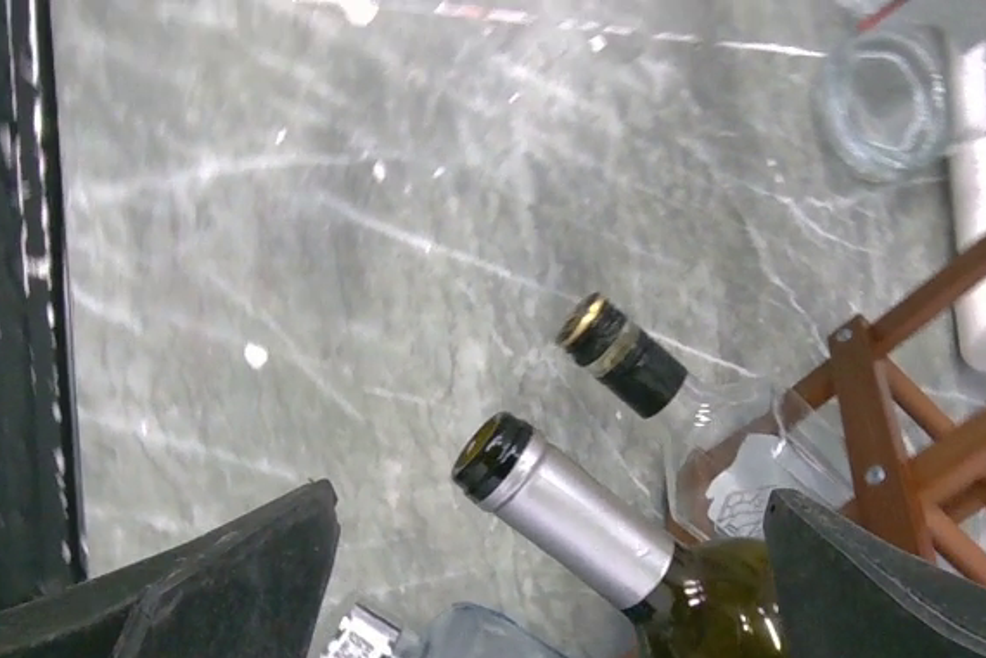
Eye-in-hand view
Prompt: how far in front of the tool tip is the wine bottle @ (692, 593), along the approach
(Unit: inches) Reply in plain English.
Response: Projected onto the approach axis, the distance from the fingertips to the wine bottle @ (692, 593) comes to 1.0 in.

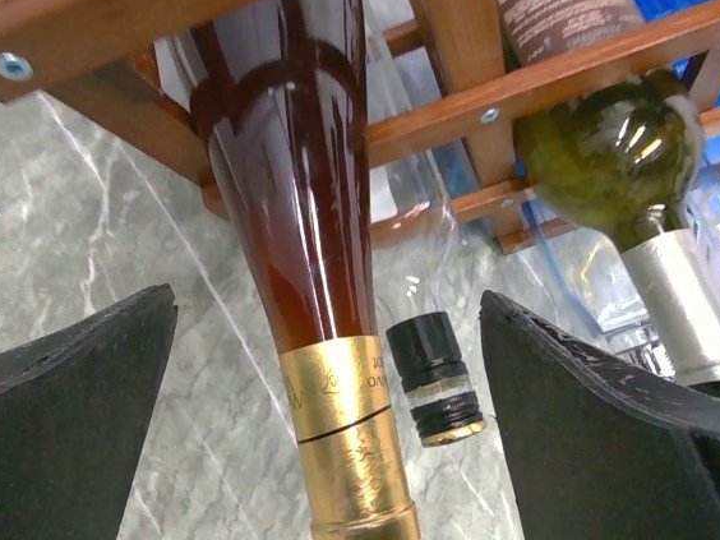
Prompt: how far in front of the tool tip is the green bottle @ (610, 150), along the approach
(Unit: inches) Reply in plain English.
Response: Projected onto the approach axis, the distance from the fingertips to the green bottle @ (610, 150) comes to 3.6 in.

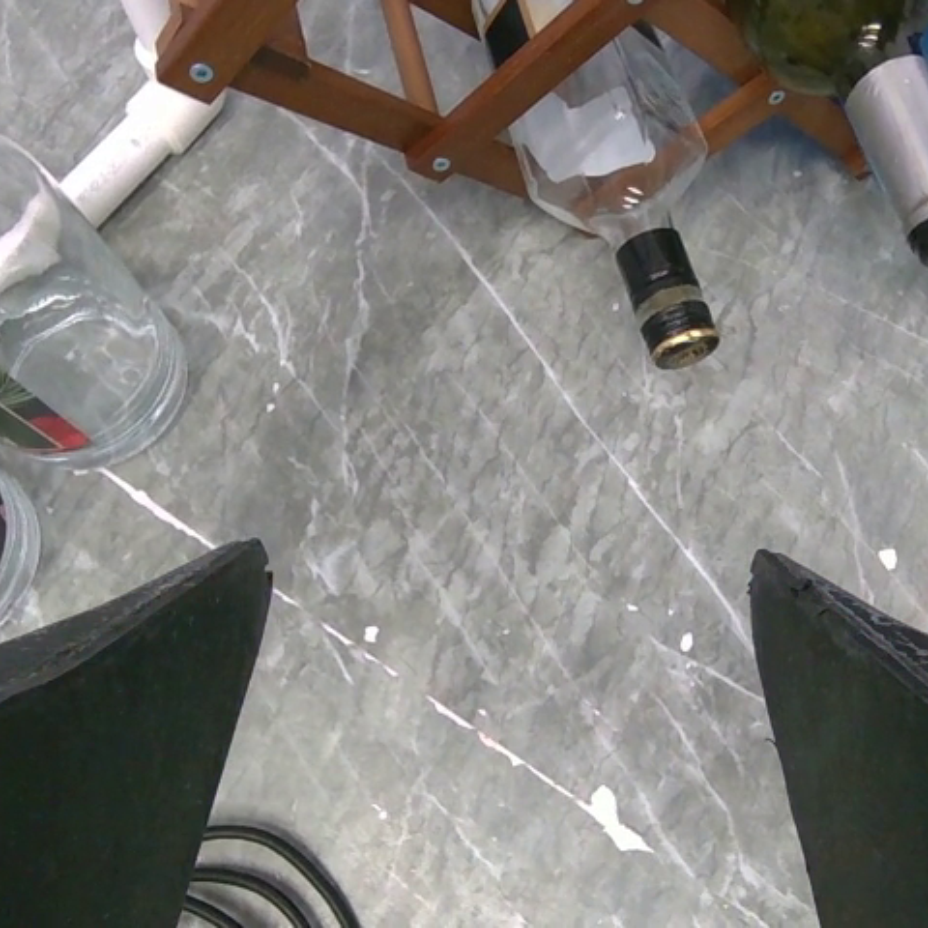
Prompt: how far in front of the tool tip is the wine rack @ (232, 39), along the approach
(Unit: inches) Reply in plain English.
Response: Projected onto the approach axis, the distance from the fingertips to the wine rack @ (232, 39) comes to 7.7 in.

